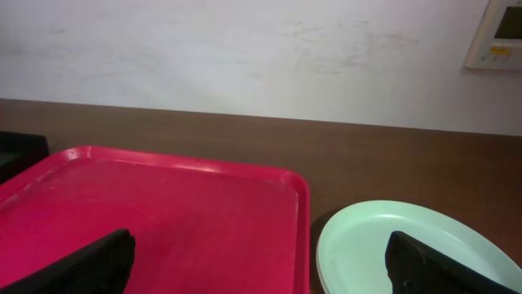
Project the fingertip-to-plate @ (357, 229) vector onto the approach axis: how long is it? Answer: 16.8 cm
Is the gripper more to the left than the plate @ (357, 229) is? Answer: yes
